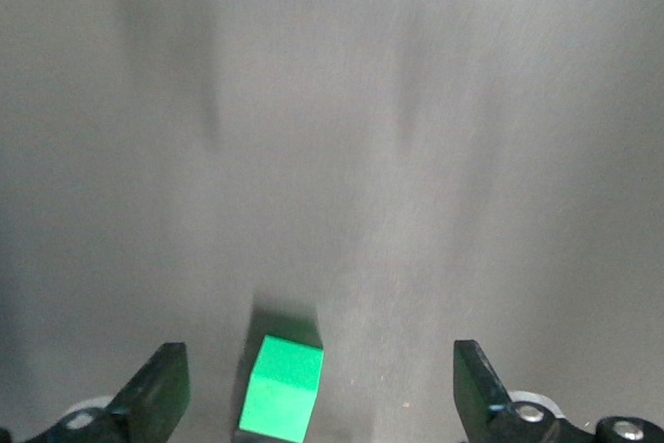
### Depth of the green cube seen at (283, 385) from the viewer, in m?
Roughly 0.231 m

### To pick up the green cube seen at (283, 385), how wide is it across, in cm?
Roughly 3.4 cm

